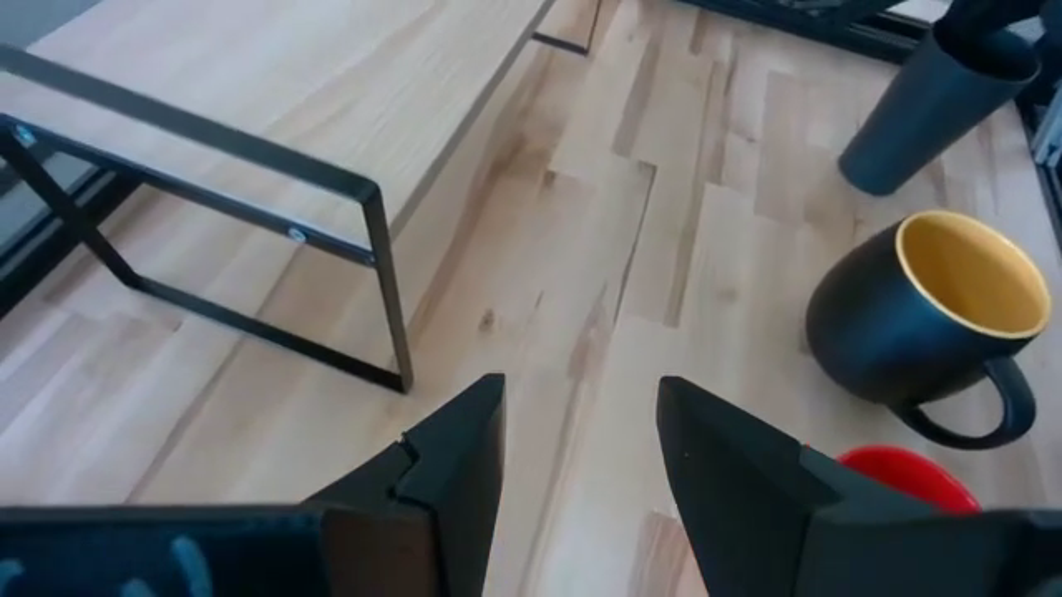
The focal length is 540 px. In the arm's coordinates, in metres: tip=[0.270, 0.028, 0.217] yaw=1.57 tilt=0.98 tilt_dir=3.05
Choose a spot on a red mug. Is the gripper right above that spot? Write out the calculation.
Red mug: at (901, 470)
Spot straight below the gripper: (499, 578)
Offset right in the picture ~ 0.187 m
Offset up in the picture ~ 0.038 m
Picture right, in the arm's axes = (cos(yaw), sin(yaw)) = (cos(1.57), sin(1.57)) = (0.001, 1.000)
Picture up, in the arm's axes = (-sin(yaw), cos(yaw)) = (-1.000, 0.001)
Move = offset right * picture right + offset up * picture up = 0.187 * (0.001, 1.000) + 0.038 * (-1.000, 0.001) = (-0.038, 0.187) m
Target = tip + move = (0.270, 0.028) + (-0.038, 0.187) = (0.232, 0.215) m
Length of the move = sqrt((-0.038)**2 + 0.187**2) = 0.191 m
Lined up (within 0.02 m)? 0.191 >= 0.02, so no
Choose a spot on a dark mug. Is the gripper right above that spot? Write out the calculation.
Dark mug: at (931, 304)
Spot straight below the gripper: (499, 578)
Offset right in the picture ~ 0.215 m
Offset up in the picture ~ 0.118 m
Picture right, in the arm's axes = (cos(yaw), sin(yaw)) = (cos(1.57), sin(1.57)) = (0.001, 1.000)
Picture up, in the arm's axes = (-sin(yaw), cos(yaw)) = (-1.000, 0.001)
Move = offset right * picture right + offset up * picture up = 0.215 * (0.001, 1.000) + 0.118 * (-1.000, 0.001) = (-0.118, 0.215) m
Target = tip + move = (0.270, 0.028) + (-0.118, 0.215) = (0.152, 0.243) m
Length of the move = sqrt((-0.118)**2 + 0.215**2) = 0.245 m
Lined up (within 0.02 m)? 0.245 >= 0.02, so no
